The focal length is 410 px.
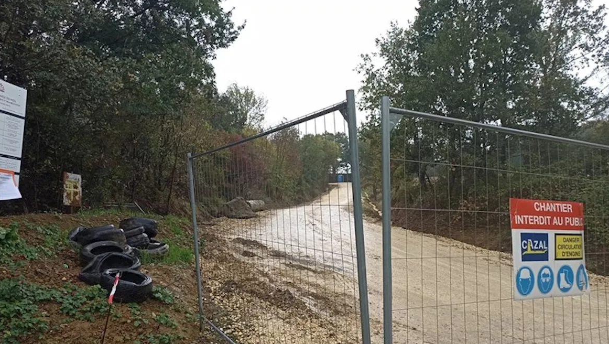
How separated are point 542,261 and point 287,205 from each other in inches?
67.5

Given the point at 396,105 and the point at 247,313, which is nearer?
the point at 247,313

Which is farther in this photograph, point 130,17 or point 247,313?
point 130,17

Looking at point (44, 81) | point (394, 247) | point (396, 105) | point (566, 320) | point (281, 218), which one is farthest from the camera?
point (396, 105)

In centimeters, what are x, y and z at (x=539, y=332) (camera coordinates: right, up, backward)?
(279, -191, -498)

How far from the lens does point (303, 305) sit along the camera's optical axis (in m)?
4.62

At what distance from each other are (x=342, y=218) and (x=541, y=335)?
12.5 feet

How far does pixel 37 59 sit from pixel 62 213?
11.0 ft

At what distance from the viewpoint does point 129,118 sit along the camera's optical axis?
1103cm

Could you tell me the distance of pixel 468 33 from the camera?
46.0 ft

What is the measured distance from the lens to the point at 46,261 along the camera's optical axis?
502cm

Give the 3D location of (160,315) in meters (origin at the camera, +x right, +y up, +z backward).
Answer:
(-1.49, -1.48, -4.20)

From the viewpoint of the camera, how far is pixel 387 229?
1952 millimetres

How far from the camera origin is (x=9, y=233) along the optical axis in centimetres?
505

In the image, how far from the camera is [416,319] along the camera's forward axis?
5179 mm

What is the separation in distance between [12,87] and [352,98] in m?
5.67

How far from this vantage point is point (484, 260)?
2.98m

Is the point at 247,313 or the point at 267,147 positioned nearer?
the point at 267,147

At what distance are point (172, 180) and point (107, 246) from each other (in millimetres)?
7596

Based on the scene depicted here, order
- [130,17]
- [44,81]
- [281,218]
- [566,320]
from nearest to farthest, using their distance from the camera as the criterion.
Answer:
[281,218], [566,320], [44,81], [130,17]

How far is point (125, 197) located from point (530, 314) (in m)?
10.8

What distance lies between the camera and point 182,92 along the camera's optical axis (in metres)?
10.8

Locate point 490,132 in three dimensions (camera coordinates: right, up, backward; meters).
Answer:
(1.30, 0.27, -2.94)
